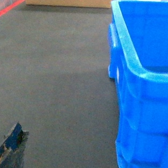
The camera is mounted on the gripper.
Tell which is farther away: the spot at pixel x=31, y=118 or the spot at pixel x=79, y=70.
spot at pixel x=79, y=70
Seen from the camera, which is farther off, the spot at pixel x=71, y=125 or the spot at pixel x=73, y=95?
spot at pixel x=73, y=95
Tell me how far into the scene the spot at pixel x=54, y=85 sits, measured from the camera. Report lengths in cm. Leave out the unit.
49.8
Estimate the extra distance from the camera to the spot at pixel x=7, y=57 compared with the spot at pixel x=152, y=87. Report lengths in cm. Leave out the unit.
42.9
